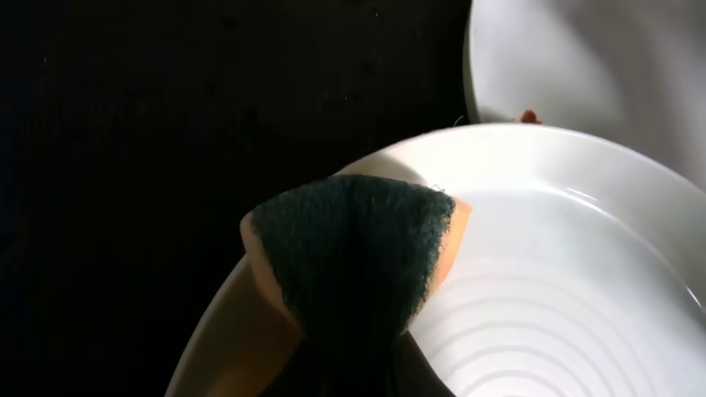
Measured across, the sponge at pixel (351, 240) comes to 0.04 m.
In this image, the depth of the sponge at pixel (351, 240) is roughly 0.08 m.
